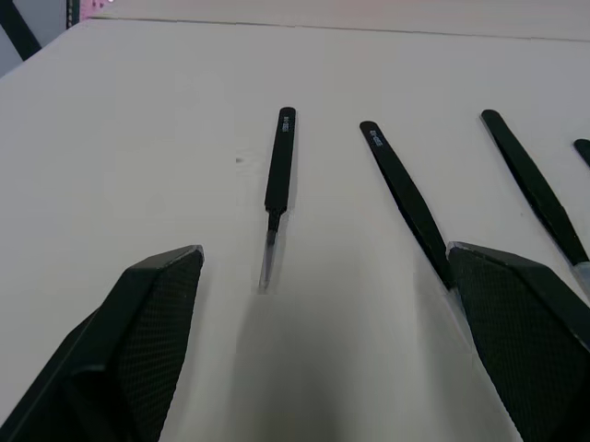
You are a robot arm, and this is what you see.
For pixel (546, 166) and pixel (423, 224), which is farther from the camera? pixel (546, 166)
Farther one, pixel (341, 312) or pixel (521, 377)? pixel (341, 312)
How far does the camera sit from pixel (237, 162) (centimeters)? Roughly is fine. 16
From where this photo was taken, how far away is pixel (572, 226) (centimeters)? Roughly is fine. 13
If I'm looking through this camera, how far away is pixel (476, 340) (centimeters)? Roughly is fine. 9
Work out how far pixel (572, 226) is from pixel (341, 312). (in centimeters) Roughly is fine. 9
